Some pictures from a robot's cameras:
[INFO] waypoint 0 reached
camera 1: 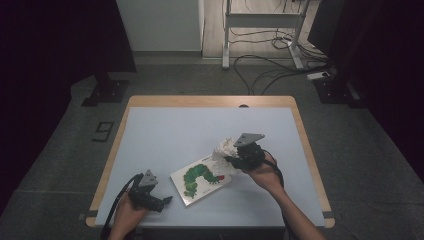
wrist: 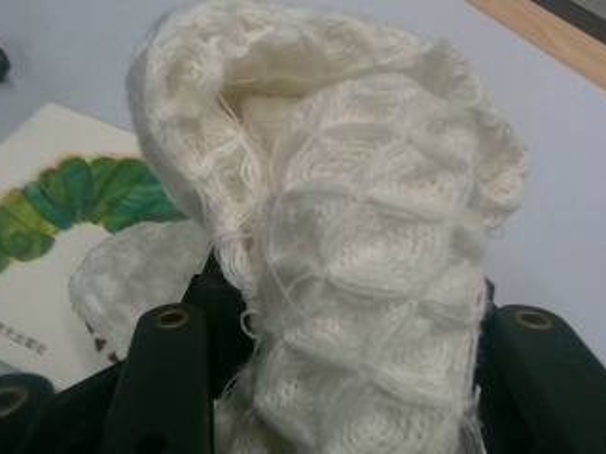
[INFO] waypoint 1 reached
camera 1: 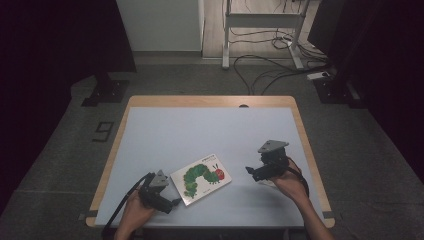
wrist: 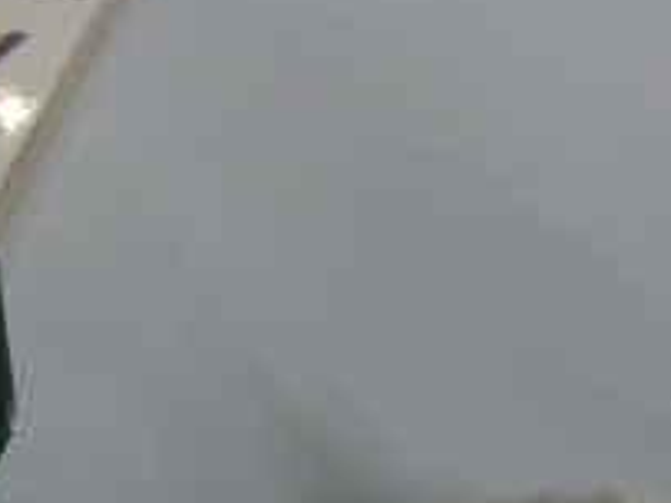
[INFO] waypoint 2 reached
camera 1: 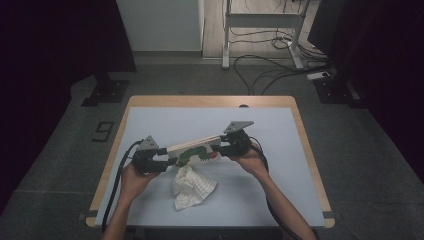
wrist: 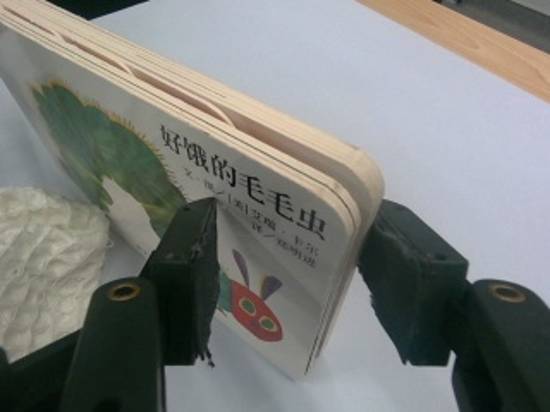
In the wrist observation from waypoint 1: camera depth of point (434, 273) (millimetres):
195
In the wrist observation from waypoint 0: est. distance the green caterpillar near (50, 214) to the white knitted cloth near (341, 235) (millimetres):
185
